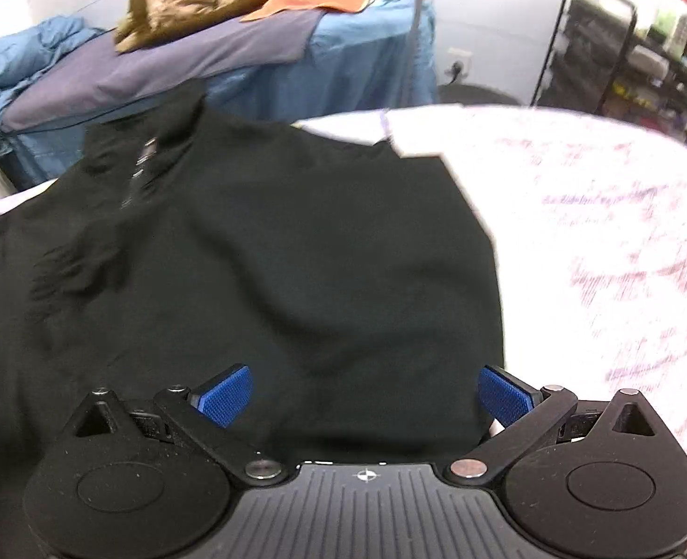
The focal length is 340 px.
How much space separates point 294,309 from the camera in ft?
0.672

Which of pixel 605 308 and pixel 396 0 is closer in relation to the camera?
pixel 605 308

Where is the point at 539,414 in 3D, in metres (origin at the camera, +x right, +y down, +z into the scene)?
(0.046, 0.033, 0.070)

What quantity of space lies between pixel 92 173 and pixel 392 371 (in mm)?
365

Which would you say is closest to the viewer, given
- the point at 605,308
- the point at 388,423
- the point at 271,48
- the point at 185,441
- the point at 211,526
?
the point at 211,526

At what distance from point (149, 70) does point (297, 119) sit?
0.384 metres

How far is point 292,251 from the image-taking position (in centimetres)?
22.3

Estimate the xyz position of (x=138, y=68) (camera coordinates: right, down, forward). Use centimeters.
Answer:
(-48.3, -48.3, 59.8)

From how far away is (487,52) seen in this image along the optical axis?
94.0 centimetres

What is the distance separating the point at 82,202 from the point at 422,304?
35.7 centimetres

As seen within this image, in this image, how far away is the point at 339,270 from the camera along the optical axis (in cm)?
21.2

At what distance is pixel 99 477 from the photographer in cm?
4.5

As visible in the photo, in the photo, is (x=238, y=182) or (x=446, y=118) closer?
(x=238, y=182)

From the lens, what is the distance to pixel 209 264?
0.235 metres

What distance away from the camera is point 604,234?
0.236 meters

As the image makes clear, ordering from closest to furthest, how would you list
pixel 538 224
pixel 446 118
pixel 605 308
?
pixel 605 308 → pixel 538 224 → pixel 446 118

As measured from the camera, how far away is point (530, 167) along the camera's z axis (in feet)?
0.938

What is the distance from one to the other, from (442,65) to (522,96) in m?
0.311

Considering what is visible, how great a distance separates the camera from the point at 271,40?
1.646 ft

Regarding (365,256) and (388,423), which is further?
(365,256)

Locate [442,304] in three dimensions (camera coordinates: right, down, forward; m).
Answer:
(0.055, 0.014, 0.190)

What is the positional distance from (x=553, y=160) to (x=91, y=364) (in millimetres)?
443

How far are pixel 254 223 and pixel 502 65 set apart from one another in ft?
3.860
